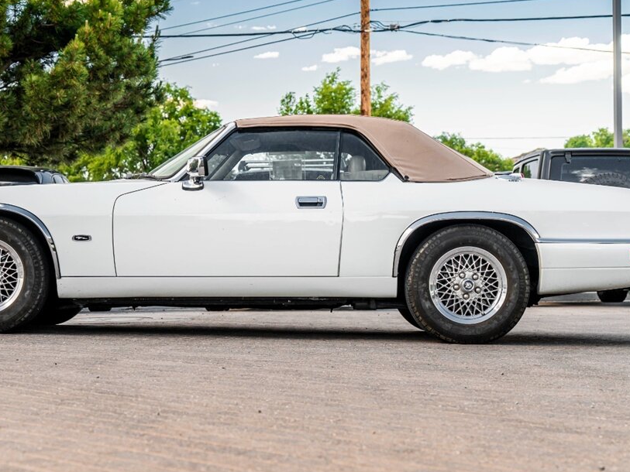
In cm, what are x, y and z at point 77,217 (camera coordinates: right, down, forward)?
(-169, -13, 730)

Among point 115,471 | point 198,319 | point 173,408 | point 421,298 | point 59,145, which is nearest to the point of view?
point 115,471

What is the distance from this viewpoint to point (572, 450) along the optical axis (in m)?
3.83

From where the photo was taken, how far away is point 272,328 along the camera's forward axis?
893cm

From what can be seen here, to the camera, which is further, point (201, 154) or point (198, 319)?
point (198, 319)

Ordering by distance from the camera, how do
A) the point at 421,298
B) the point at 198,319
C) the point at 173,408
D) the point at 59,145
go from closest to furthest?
the point at 173,408
the point at 421,298
the point at 198,319
the point at 59,145

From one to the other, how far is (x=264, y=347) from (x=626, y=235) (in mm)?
2609

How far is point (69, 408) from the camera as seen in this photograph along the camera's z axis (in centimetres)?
444

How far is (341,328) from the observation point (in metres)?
9.15

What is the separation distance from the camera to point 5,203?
7.34 m

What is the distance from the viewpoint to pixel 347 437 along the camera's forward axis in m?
3.97

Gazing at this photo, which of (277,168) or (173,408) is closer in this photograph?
(173,408)

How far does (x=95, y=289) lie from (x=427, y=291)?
2327 millimetres

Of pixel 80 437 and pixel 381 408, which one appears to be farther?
pixel 381 408

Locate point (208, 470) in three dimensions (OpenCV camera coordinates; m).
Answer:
(-0.35, 0.78, 3.42)

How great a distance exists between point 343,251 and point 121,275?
158 cm

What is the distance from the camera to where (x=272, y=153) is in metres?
7.44

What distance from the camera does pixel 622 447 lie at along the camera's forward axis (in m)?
3.91

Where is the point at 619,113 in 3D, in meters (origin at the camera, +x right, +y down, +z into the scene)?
(5.76, -2.33, 19.89)

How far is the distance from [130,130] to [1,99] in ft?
12.3

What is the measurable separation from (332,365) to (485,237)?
5.67 ft

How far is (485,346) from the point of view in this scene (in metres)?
7.17

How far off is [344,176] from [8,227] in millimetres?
2434
